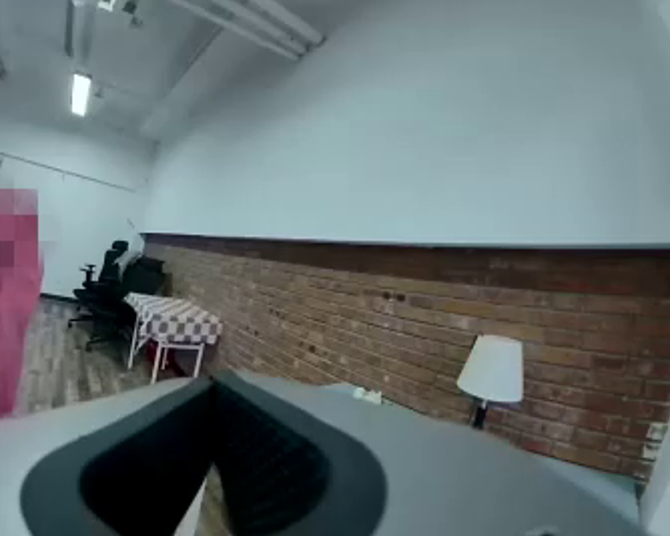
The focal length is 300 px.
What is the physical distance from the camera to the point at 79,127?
3.049 m

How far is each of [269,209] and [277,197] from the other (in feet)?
0.326

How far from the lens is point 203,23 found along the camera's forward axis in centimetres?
186.1

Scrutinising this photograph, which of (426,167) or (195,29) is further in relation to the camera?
(195,29)

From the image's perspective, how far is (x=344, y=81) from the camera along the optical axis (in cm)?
152.2

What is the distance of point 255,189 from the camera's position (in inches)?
77.24

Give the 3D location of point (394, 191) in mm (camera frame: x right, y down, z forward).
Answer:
(257, -312, 1297)

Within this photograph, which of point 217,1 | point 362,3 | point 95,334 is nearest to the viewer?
point 217,1

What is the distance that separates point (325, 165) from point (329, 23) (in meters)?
1.023

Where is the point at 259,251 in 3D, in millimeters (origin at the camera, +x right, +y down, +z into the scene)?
(-512, -105, 2060)

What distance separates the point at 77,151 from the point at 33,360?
10.788 feet

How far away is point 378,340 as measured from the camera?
1.423 m

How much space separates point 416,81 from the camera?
124.3 cm

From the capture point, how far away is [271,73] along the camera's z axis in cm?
200.5

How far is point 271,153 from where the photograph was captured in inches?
74.47

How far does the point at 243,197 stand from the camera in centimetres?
203.9

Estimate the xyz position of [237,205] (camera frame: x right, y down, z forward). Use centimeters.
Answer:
(-69.2, -44.9, 208.4)

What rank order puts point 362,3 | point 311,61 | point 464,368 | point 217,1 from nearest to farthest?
1. point 464,368
2. point 217,1
3. point 362,3
4. point 311,61

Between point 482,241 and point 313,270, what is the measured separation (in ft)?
2.993

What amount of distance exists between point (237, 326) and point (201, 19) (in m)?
2.555

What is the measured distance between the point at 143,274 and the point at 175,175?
1.272 meters

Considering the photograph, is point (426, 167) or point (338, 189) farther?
point (338, 189)
